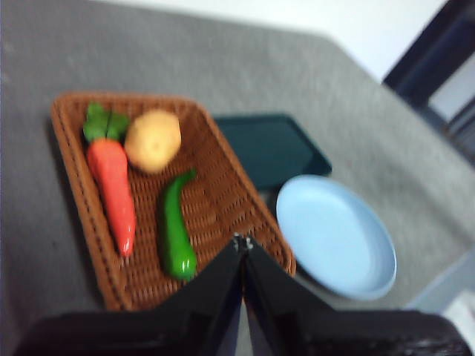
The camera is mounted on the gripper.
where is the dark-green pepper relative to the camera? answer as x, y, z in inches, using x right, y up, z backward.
(-2.7, -2.1, -13.5)
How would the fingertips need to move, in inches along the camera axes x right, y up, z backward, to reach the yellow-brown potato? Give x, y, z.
(-4.0, 2.9, -10.1)
